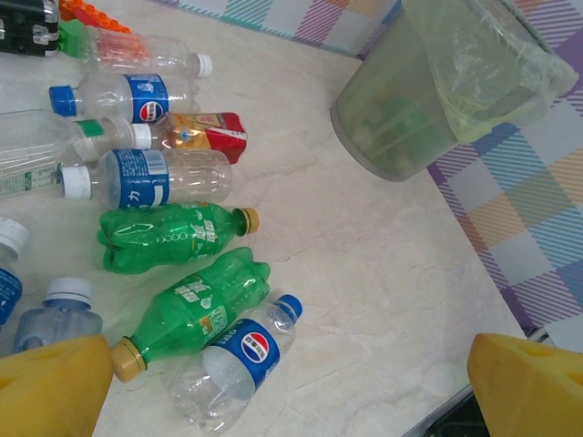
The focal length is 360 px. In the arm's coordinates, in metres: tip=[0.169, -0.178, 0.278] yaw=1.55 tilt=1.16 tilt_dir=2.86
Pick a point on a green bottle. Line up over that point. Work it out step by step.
Green bottle: pixel (187, 316)
Where the gripper would land: below the image
Error right in the image ≈ 0.026 m
Error up in the image ≈ 0.084 m
Image right, in the arm's axes = (cos(yaw), sin(yaw)) = (cos(1.55), sin(1.55)) = (0.021, 1.000)
Image up, in the arm's axes = (-sin(yaw), cos(yaw)) = (-1.000, 0.021)
Move = error right × image right + error up × image up = 0.026 × (0.021, 1.000) + 0.084 × (-1.000, 0.021) = (-0.083, 0.028) m
Target = tip + move = (0.169, -0.178) + (-0.083, 0.028) = (0.086, -0.150) m
Length of the move = √((-0.083)² + 0.028²) = 0.088 m
Already lined up (within 0.02 m)? 0.088 ≥ 0.02, so no
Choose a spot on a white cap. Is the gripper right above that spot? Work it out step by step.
White cap: pixel (76, 177)
Where the gripper would land: below the image
Error right in the image ≈ -0.090 m
Error up in the image ≈ 0.192 m
Image right, in the arm's axes = (cos(yaw), sin(yaw)) = (cos(1.55), sin(1.55)) = (0.021, 1.000)
Image up, in the arm's axes = (-sin(yaw), cos(yaw)) = (-1.000, 0.021)
Move = error right × image right + error up × image up = -0.090 × (0.021, 1.000) + 0.192 × (-1.000, 0.021) = (-0.194, -0.086) m
Target = tip + move = (0.169, -0.178) + (-0.194, -0.086) = (-0.025, -0.264) m
Length of the move = √((-0.194)² + (-0.086)²) = 0.212 m
Lined up (within 0.02 m)? 0.212 ≥ 0.02, so no
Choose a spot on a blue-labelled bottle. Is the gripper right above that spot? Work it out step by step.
Blue-labelled bottle: pixel (137, 97)
Where the gripper would land: below the image
Error right in the image ≈ -0.069 m
Error up in the image ≈ 0.313 m
Image right, in the arm's axes = (cos(yaw), sin(yaw)) = (cos(1.55), sin(1.55)) = (0.021, 1.000)
Image up, in the arm's axes = (-sin(yaw), cos(yaw)) = (-1.000, 0.021)
Move = error right × image right + error up × image up = -0.069 × (0.021, 1.000) + 0.313 × (-1.000, 0.021) = (-0.314, -0.062) m
Target = tip + move = (0.169, -0.178) + (-0.314, -0.062) = (-0.145, -0.240) m
Length of the move = √((-0.314)² + (-0.062)²) = 0.320 m
Lined up (within 0.02 m)? 0.320 ≥ 0.02, so no
